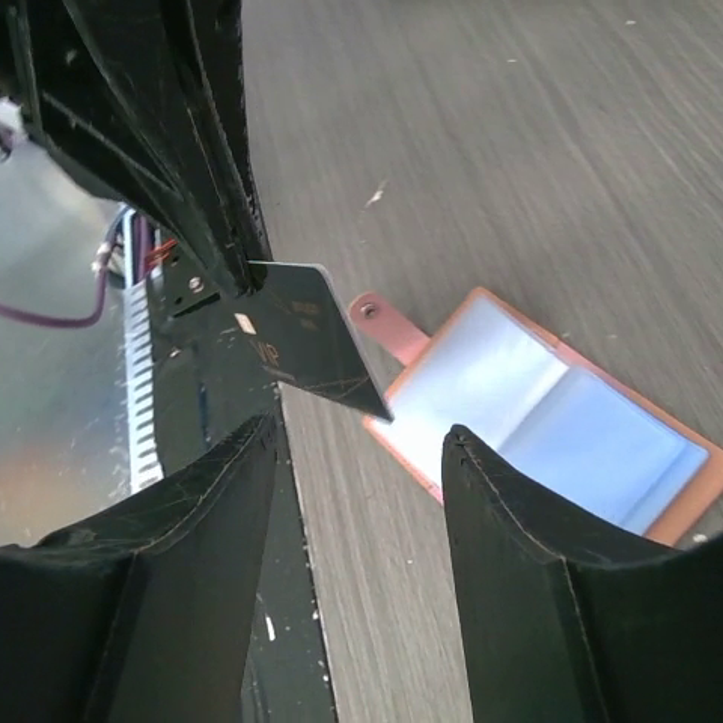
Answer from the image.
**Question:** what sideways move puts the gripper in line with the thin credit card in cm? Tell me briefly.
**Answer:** Approximately 2.0 cm left.

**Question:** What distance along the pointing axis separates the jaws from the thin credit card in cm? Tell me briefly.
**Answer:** Close to 4.6 cm.

